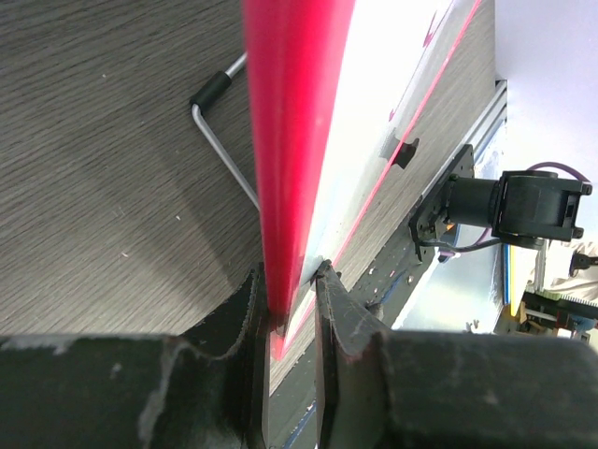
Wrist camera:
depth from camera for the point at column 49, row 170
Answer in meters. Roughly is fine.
0.16 meters
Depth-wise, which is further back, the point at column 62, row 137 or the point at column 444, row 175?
the point at column 444, row 175
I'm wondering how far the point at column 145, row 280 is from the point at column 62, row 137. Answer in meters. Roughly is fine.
0.08 meters
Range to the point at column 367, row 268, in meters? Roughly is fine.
0.38 meters
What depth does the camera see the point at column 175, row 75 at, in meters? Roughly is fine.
0.19 meters
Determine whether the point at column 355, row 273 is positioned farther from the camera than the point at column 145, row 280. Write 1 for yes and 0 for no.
1
